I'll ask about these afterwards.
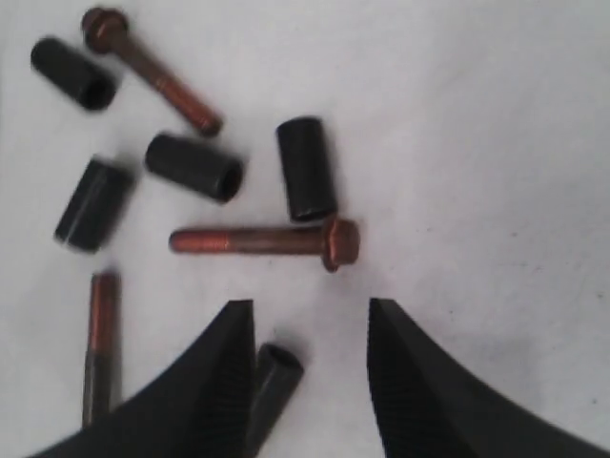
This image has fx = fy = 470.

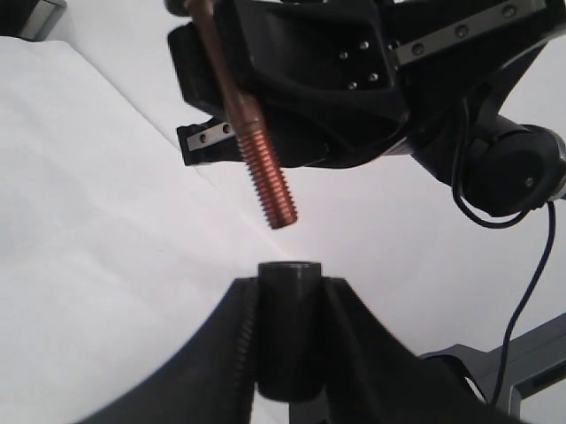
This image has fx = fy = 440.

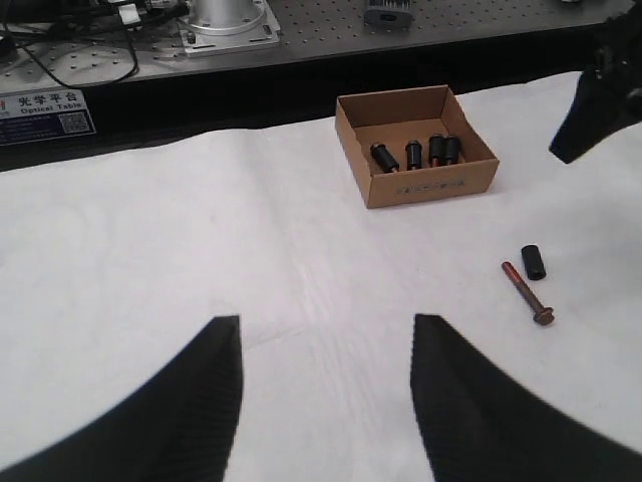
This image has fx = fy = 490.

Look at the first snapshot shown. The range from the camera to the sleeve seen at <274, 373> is 6 inches.
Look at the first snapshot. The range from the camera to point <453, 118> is 7 inches.
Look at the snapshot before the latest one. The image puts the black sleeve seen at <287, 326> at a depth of 4 inches.
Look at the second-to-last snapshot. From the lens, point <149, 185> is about 24 inches away.
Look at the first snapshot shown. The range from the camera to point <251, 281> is 7 inches.
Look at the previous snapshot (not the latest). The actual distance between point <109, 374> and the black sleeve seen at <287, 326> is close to 12 inches.
